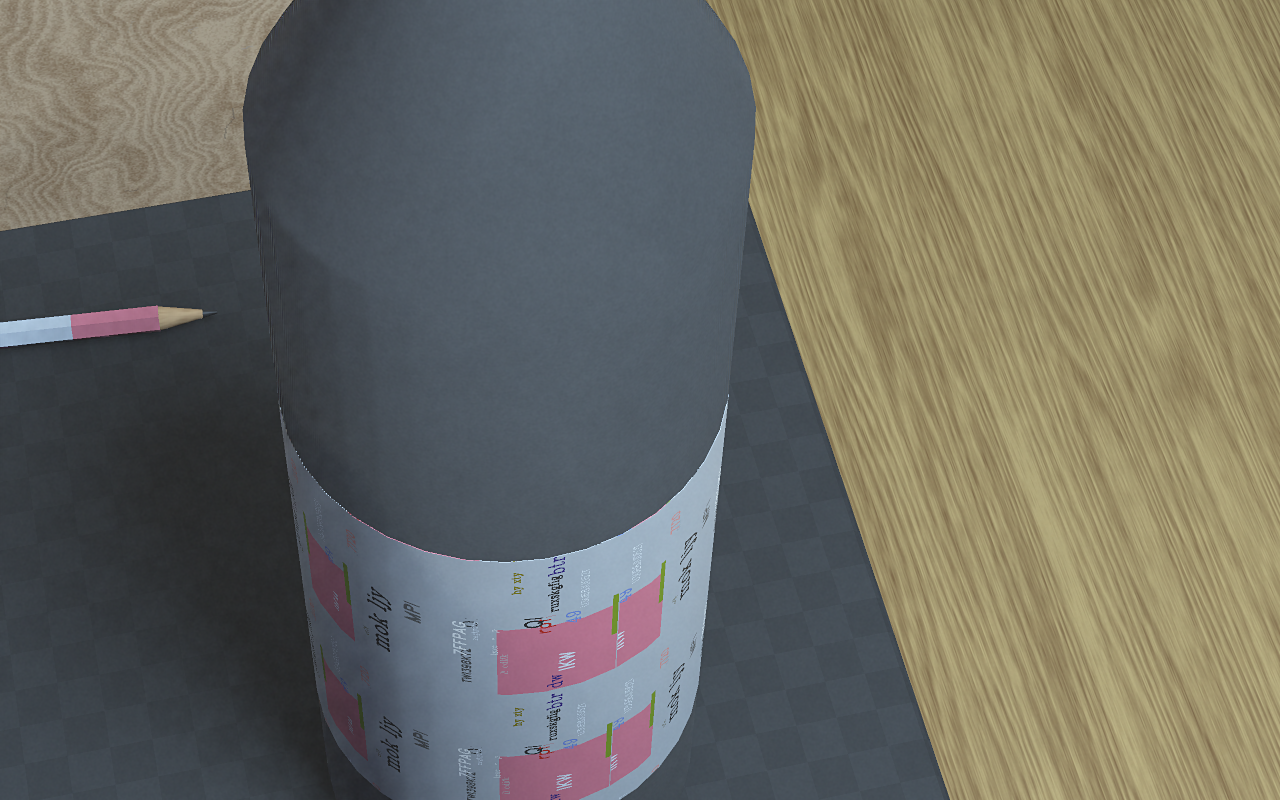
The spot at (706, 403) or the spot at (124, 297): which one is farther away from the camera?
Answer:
spot at (124, 297)
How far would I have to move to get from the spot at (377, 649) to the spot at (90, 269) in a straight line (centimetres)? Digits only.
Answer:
22.5
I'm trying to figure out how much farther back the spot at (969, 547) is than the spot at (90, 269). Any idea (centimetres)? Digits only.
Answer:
77.9
